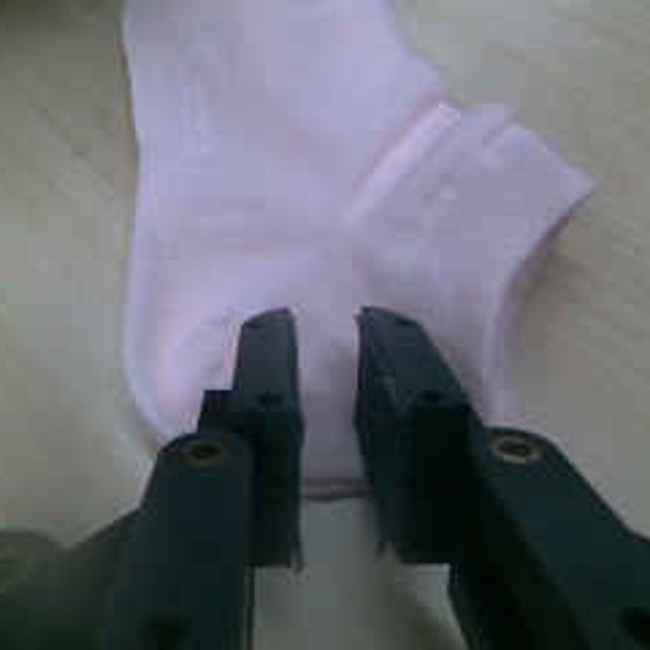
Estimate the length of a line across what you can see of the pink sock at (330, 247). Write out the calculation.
Physical span ≈ 8.1 cm
Endpoints: (134, 247), (545, 247)
Span in pixels = 545 − 134 = 411 px
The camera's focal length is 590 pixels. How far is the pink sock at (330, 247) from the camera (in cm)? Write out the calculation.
Depth = focal length × physical span / span in pixels = 590 × 8.1 / 411 = 11.6 cm
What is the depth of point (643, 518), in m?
0.101
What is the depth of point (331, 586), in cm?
9.9
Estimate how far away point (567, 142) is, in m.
0.149
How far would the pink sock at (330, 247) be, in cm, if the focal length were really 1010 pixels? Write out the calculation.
Depth = focal length × physical span / span in pixels = 1010 × 8.1 / 411 = 19.9 cm
